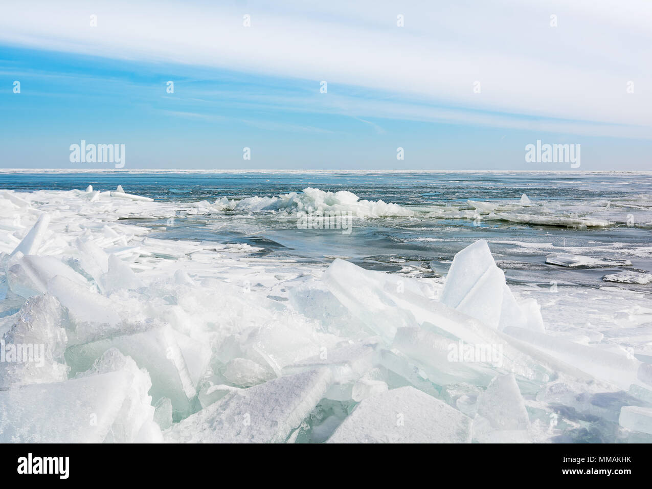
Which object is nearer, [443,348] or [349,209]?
[443,348]

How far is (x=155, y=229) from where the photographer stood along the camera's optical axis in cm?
1053

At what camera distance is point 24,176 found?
6657 centimetres

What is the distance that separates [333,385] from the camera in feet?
6.53

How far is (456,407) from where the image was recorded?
2.02 metres

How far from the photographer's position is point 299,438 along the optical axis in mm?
1774

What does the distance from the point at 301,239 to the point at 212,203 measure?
30.5 ft

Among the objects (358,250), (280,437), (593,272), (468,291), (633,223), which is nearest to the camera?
(280,437)

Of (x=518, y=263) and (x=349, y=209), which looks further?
(x=349, y=209)

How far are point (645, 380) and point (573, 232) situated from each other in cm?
997

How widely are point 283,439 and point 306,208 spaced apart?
13468 millimetres

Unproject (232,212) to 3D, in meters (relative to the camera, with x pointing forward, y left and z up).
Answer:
(15.98, 3.25, 1.13)

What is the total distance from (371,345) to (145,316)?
116 cm

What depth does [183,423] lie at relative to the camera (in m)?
1.83

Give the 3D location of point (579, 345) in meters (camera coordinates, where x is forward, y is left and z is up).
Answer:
(2.53, -1.39, -0.55)

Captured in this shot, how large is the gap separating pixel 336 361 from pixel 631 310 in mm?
3501

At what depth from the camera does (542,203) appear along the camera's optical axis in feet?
61.8

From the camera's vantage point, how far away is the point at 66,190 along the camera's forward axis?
3054 cm

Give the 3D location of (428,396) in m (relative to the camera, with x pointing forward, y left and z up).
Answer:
(1.92, -0.43, -0.63)

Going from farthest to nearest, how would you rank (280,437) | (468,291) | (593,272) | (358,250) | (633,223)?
1. (633,223)
2. (358,250)
3. (593,272)
4. (468,291)
5. (280,437)

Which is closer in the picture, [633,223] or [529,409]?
[529,409]

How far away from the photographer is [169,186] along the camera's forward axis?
3717 centimetres
